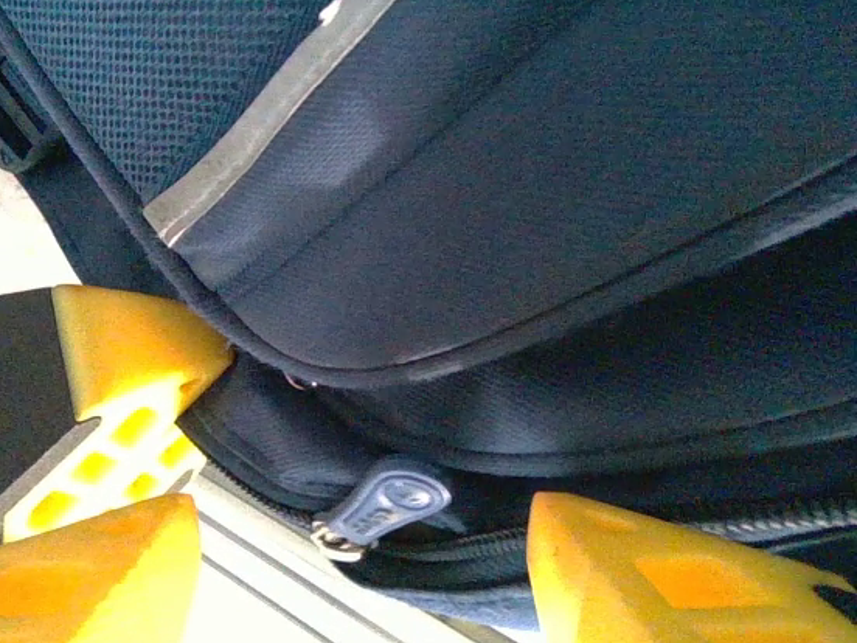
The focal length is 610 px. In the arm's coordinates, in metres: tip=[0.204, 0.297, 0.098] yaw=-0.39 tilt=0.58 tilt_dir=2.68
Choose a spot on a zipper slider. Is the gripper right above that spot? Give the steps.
Zipper slider: pixel (399, 491)
Where the gripper would land: (405, 475)
Error right in the image ≈ -0.001 m
Error up in the image ≈ -0.004 m
Image right, in the arm's axes = (cos(yaw), sin(yaw)) = (cos(-0.39), sin(-0.39)) = (0.925, -0.380)
Image up, in the arm's axes = (-sin(yaw), cos(yaw)) = (0.380, 0.925)
Move = error right × image right + error up × image up = -0.001 × (0.925, -0.380) + (-0.004) × (0.380, 0.925) = (-0.002, -0.003) m
New position = tip + move = (0.204, 0.297) + (-0.002, -0.003) = (0.202, 0.294) m
Length of the move = √((-0.002)² + (-0.003)²) = 0.004 m
Lined up (within 0.02 m)? 0.004 < 0.02, so yes
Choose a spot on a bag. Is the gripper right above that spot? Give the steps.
Bag: pixel (500, 180)
Where the gripper would land: (405, 475)
Error right in the image ≈ 0.012 m
Error up in the image ≈ 0.052 m
Image right, in the arm's axes = (cos(yaw), sin(yaw)) = (cos(-0.39), sin(-0.39)) = (0.925, -0.380)
Image up, in the arm's axes = (-sin(yaw), cos(yaw)) = (0.380, 0.925)
Move = error right × image right + error up × image up = 0.012 × (0.925, -0.380) + 0.052 × (0.380, 0.925) = (0.031, 0.044) m
New position = tip + move = (0.204, 0.297) + (0.031, 0.044) = (0.235, 0.341) m
Length of the move = √(0.031² + 0.044²) = 0.054 m
Lined up (within 0.02 m)? 0.054 ≥ 0.02, so no
